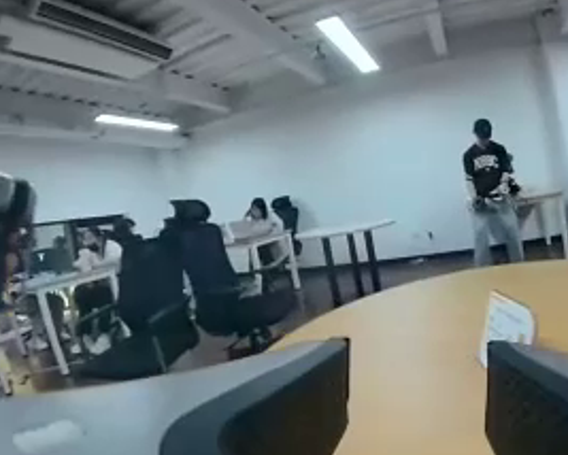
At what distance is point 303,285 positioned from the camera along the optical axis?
14.315 feet

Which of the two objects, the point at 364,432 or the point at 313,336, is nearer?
the point at 364,432

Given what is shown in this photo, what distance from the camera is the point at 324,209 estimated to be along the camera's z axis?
15.790 feet

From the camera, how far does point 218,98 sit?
17.067 ft

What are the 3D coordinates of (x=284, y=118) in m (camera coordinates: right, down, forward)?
(-0.060, -1.681, 4.976)

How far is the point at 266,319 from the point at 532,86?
13.413 feet

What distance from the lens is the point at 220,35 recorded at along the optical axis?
3.556 m

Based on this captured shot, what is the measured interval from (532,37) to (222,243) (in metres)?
4.426

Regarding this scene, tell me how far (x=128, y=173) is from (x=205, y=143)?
1.497m

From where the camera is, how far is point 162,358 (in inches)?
62.80

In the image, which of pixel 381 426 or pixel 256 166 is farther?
pixel 256 166

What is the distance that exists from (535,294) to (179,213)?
2119 mm

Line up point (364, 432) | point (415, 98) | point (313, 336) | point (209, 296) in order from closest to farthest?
point (364, 432), point (313, 336), point (209, 296), point (415, 98)

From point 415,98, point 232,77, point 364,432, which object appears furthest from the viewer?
point 232,77

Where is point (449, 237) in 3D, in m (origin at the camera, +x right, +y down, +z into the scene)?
(2.154, 0.167, 3.871)

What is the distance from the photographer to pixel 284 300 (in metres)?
2.295

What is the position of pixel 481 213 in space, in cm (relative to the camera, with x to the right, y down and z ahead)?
(179.8, -10.0, 257.8)

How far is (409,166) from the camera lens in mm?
4040

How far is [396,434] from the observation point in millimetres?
363

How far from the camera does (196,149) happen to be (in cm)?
598.9

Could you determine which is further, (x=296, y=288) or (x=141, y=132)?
(x=141, y=132)

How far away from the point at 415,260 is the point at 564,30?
3.718 metres

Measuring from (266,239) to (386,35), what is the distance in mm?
3042
